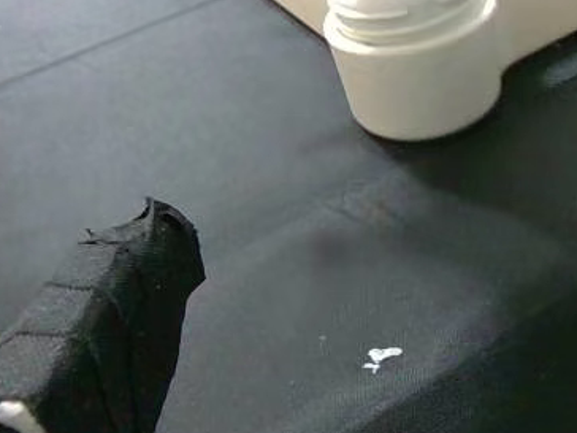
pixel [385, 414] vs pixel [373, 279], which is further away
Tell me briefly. Pixel [373, 279] is further.
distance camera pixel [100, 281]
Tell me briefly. Around 0.078m.
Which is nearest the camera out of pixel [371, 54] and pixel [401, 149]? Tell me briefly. Going with pixel [371, 54].
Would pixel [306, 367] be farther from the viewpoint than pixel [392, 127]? no
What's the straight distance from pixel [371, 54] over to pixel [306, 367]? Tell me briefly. approx 0.082m
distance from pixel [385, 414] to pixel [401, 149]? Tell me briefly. Around 0.088m.
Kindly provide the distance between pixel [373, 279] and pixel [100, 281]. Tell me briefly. Around 0.096m, point to point.
